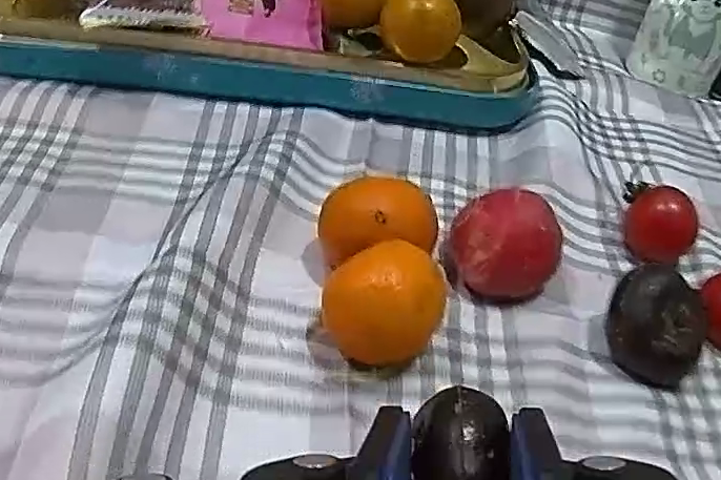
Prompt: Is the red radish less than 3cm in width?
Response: no

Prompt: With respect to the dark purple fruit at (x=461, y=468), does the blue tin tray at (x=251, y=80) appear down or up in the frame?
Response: up

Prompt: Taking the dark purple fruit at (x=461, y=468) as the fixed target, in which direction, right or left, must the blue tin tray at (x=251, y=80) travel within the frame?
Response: right

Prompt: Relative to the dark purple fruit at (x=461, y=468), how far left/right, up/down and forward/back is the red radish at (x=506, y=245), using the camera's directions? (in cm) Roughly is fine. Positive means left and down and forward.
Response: -1, -4, +14

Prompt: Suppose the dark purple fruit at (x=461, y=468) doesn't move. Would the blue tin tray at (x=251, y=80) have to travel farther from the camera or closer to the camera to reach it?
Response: closer

